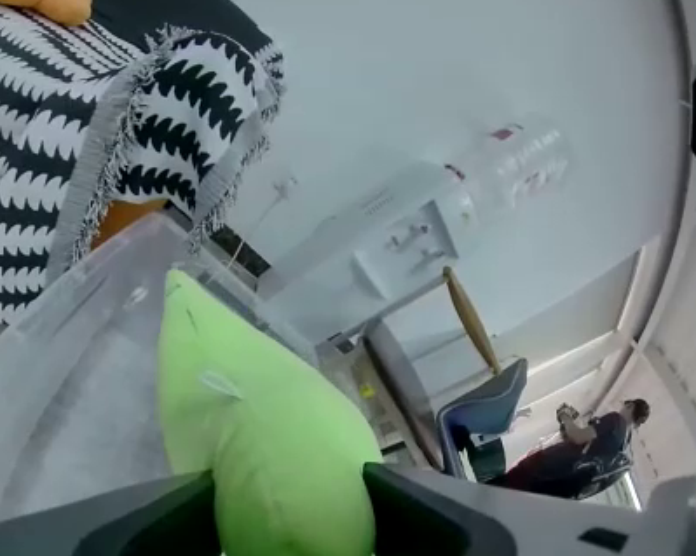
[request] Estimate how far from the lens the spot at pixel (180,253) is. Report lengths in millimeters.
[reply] around 385mm
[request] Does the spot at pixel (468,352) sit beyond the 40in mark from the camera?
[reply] yes
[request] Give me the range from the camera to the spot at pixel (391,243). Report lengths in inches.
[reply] around 34.1in
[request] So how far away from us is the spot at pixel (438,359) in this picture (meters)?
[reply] around 1.586m
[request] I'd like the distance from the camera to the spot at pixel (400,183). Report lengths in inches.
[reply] around 37.0in
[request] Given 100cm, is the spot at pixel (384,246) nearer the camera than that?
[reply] yes
